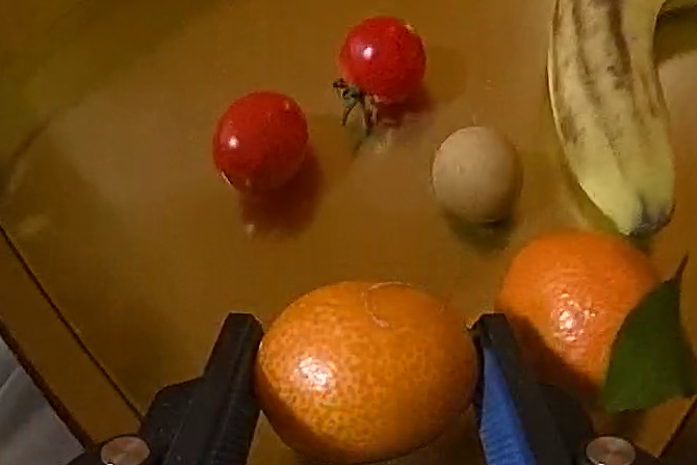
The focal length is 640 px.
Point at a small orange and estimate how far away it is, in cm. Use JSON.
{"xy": [364, 370], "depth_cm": 10.1}
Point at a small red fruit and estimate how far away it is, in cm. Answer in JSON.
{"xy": [260, 145], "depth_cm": 17.3}
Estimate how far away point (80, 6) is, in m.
0.259
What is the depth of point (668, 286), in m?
0.116
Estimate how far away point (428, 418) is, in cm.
10.2
